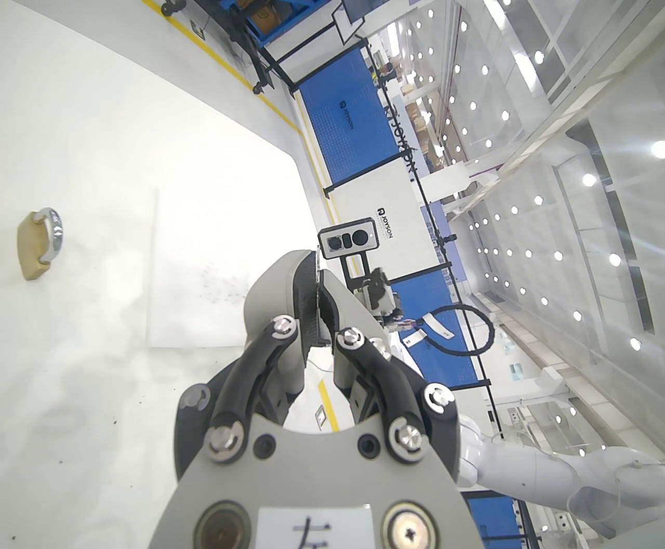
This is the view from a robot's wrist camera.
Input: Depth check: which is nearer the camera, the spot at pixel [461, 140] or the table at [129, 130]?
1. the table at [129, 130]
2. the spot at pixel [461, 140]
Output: 1.
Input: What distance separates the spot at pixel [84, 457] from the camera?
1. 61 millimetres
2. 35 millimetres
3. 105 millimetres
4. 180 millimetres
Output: 4.
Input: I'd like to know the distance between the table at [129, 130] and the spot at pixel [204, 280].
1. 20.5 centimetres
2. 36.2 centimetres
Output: 1.
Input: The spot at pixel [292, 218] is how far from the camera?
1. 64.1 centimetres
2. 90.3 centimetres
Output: 1.
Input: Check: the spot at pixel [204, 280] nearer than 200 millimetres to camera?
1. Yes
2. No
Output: 2.
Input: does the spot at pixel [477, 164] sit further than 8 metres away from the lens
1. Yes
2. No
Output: 2.
